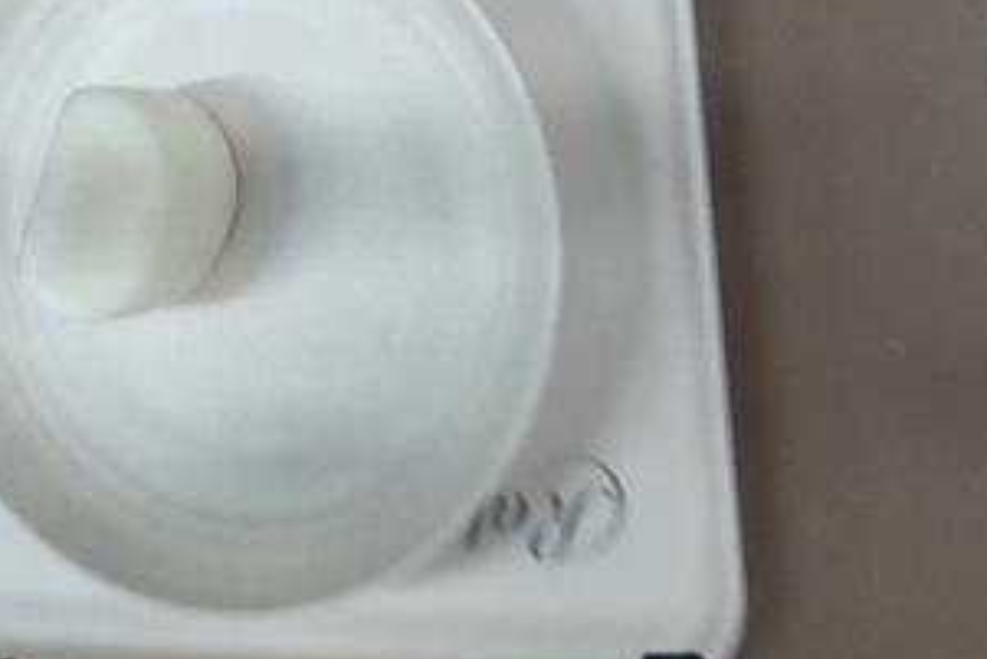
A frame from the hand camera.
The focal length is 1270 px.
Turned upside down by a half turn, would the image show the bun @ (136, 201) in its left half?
no
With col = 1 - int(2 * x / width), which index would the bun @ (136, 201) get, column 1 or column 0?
column 1
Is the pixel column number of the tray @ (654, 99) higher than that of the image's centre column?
yes
